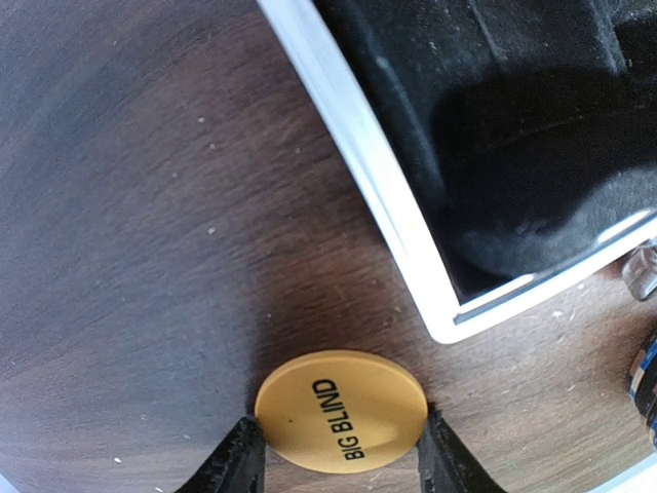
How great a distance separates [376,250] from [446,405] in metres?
0.052

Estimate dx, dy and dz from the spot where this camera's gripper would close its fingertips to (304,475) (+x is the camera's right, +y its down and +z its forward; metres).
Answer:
(-0.013, 0.023, 0.009)

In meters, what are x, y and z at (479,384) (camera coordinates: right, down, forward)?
(0.040, 0.036, 0.087)

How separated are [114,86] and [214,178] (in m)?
0.034

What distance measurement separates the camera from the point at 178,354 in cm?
8.5

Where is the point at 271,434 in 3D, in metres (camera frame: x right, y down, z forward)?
(-0.020, 0.052, 0.091)

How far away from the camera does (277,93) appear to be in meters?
0.063

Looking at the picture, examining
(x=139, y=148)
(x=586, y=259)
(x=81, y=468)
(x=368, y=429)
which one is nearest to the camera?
(x=586, y=259)

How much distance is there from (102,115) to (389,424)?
109mm

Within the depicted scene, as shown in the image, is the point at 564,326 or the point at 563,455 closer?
the point at 564,326

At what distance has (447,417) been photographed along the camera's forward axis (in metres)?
0.092

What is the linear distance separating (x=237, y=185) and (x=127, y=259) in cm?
3.6

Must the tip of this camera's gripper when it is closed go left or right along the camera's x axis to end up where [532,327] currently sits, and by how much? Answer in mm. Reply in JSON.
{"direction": "right", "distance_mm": 51}

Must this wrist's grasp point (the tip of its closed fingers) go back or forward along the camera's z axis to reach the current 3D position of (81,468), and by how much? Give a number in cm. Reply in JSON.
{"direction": "forward", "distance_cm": 2.2}

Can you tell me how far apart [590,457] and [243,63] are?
18.6 cm

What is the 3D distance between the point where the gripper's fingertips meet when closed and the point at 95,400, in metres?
0.087

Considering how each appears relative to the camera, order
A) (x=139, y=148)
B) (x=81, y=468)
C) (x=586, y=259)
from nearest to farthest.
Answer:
(x=586, y=259)
(x=139, y=148)
(x=81, y=468)

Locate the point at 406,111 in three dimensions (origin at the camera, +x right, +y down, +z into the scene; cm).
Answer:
(0.9, -1.8, 4.1)

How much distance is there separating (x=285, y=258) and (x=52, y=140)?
70mm

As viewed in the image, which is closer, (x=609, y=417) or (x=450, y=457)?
(x=450, y=457)

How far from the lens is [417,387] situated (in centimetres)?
8.5

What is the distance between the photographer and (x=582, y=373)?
0.087 m

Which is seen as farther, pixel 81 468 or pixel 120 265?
pixel 81 468

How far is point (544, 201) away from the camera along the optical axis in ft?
0.117

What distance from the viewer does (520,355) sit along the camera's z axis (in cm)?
8.4

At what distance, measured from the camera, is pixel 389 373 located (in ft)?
0.272

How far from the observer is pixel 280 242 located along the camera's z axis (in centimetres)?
7.4
